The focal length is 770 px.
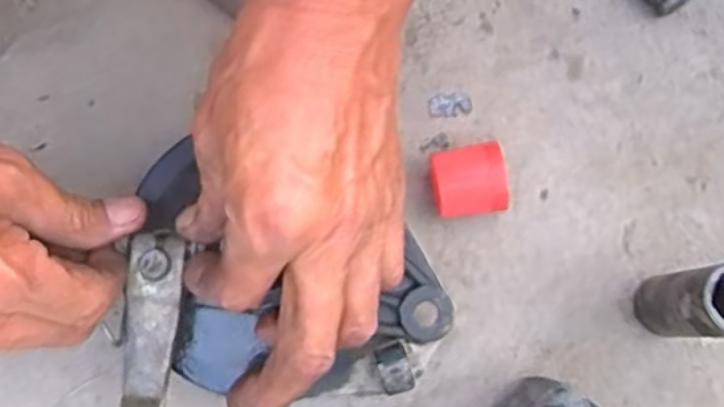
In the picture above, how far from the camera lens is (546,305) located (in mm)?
392

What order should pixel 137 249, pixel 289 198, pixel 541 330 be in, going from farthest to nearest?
pixel 541 330, pixel 137 249, pixel 289 198

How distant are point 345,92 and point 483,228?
5.97 inches

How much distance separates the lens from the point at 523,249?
0.396 metres

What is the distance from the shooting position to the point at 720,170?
405 mm

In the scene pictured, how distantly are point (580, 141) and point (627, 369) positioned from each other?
4.52 inches

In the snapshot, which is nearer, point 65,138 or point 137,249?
point 137,249

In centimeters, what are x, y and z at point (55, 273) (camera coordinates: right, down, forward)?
(-11.5, 2.6, 28.8)

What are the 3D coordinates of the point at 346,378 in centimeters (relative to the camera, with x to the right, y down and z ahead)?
(-0.7, 7.6, 34.6)

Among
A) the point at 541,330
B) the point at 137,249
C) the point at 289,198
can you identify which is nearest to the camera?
the point at 289,198

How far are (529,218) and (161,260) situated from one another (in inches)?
7.35

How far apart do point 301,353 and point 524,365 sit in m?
0.144

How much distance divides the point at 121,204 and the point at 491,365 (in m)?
0.192

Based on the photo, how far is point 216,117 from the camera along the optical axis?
0.278 meters

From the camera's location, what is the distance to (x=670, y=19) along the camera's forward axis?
1.373ft

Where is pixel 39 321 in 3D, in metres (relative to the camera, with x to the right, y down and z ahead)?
(-0.124, 0.045, 0.295)

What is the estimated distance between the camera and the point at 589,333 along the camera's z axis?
1.273ft

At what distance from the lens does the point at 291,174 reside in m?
0.260

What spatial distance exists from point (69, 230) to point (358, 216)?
0.410 feet

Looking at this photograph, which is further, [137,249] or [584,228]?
[584,228]

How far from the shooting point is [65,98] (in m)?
0.407

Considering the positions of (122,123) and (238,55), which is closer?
(238,55)

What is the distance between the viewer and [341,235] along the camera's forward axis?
27.9 cm
